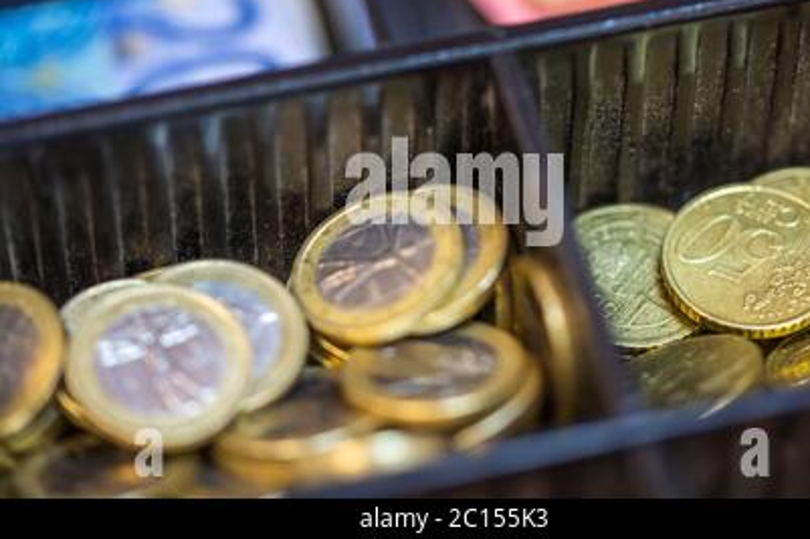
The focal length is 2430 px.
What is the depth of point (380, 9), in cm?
38.5
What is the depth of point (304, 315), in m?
0.319
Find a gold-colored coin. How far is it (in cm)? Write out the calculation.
Position in the image: (158, 366)
Opposite edges: (67, 368), (249, 364)
Span in pixels = sqrt((249 - 67)^2 + (368 - 364)^2) = 182 px
Real span ≈ 2.3 cm
Depth = focal length * real span / span in pixels = 2430 * 2.3 / 182 = 30.7 cm
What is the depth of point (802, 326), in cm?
32.5
